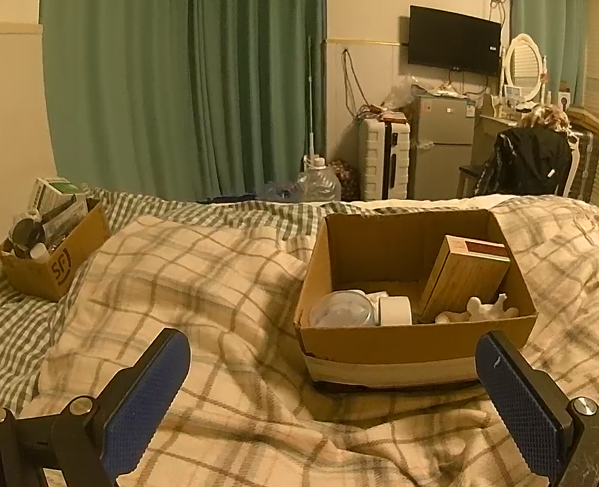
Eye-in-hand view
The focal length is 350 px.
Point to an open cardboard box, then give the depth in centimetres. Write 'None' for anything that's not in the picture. (414, 344), 27.9 centimeters
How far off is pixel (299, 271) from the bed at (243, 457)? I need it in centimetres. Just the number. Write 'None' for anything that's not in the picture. 28.9
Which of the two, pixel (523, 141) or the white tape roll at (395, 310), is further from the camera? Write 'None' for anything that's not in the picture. pixel (523, 141)
